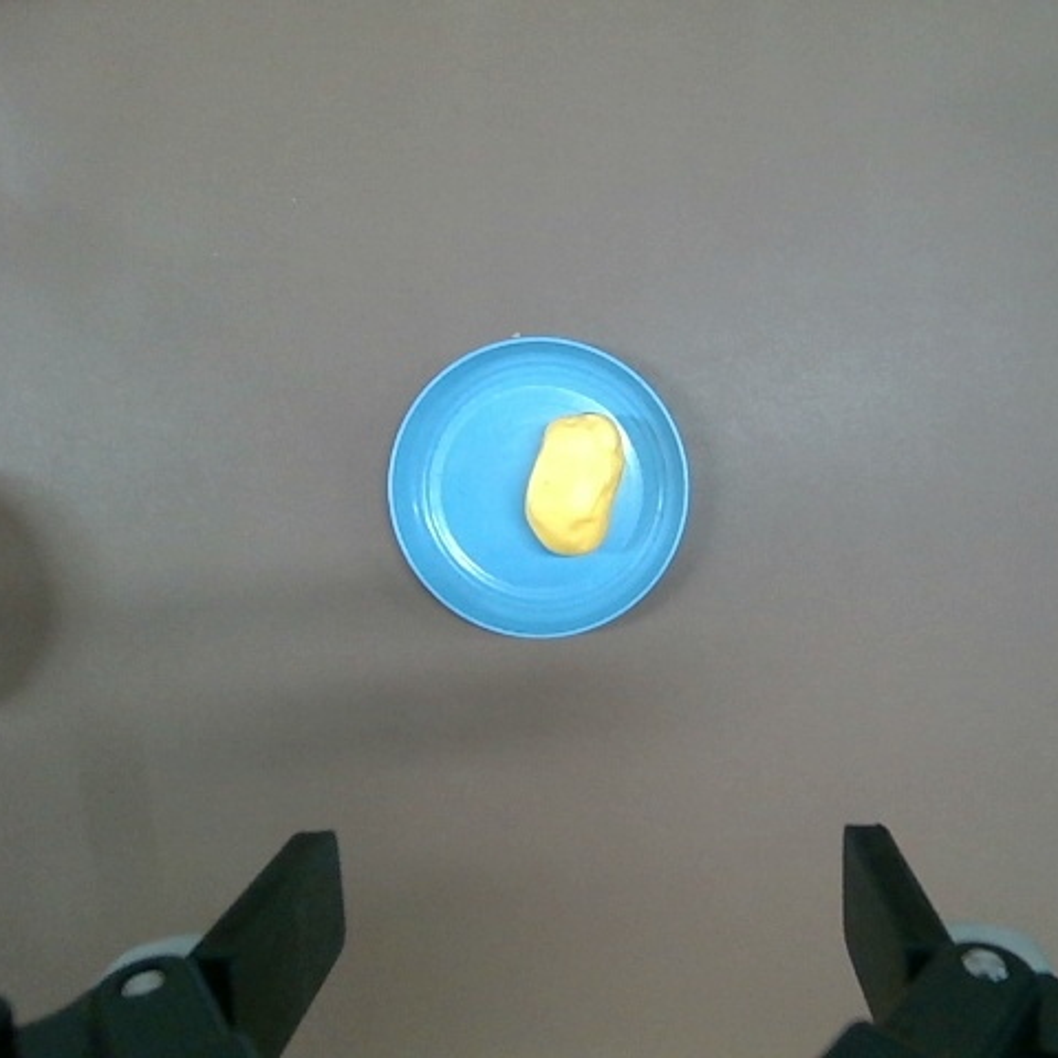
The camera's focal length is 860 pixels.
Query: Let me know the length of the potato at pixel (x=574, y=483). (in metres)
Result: 0.094 metres
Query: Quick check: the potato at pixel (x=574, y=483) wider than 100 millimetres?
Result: no
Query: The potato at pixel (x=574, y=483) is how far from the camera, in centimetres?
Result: 54.9 centimetres
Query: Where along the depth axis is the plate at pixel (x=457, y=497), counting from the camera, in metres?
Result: 0.578 metres
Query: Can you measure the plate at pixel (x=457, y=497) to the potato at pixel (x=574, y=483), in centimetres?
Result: 8.7 centimetres
